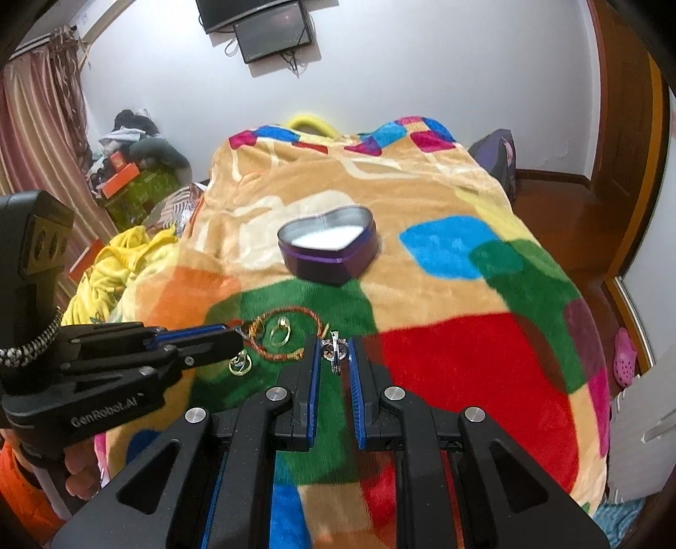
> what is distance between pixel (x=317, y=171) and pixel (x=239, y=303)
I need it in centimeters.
26.4 cm
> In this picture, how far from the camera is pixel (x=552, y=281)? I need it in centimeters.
17.9 cm
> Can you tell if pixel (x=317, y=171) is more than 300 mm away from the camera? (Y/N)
Y
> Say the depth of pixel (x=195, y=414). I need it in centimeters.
6.4 cm
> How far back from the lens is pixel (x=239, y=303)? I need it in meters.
0.244 m
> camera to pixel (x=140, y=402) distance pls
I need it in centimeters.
7.0 cm
